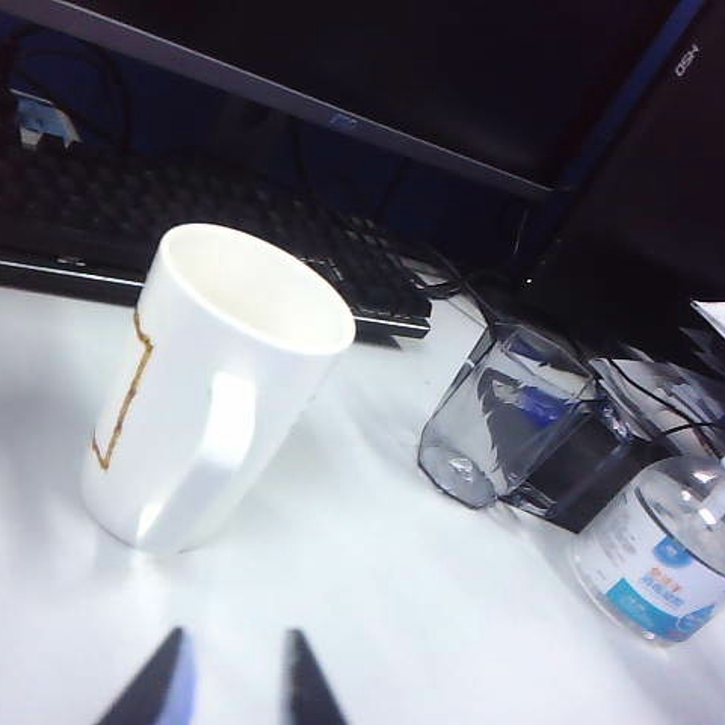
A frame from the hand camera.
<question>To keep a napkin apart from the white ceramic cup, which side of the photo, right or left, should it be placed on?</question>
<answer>right</answer>
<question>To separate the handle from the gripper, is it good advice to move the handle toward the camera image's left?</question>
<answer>yes</answer>
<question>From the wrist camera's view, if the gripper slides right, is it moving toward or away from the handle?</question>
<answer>away from</answer>
